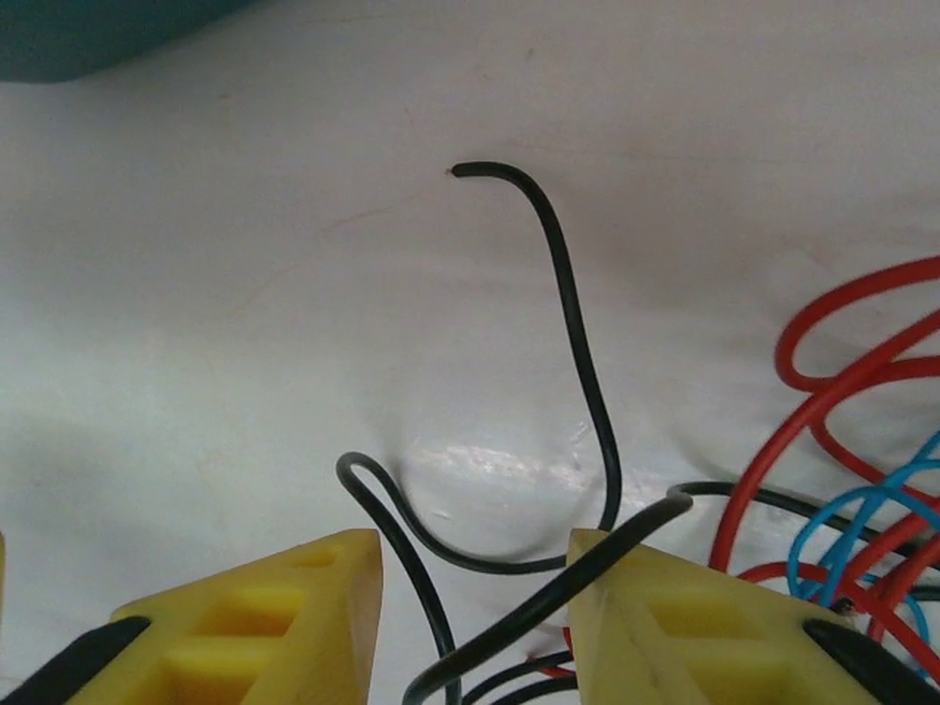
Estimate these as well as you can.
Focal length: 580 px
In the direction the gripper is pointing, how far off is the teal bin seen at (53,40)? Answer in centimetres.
6.3
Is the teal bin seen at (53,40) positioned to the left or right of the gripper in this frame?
left
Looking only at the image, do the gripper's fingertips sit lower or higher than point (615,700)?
higher
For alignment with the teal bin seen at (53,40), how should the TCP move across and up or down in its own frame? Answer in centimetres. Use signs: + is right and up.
[-8.6, 7.7]
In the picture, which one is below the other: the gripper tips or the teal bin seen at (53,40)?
the gripper tips
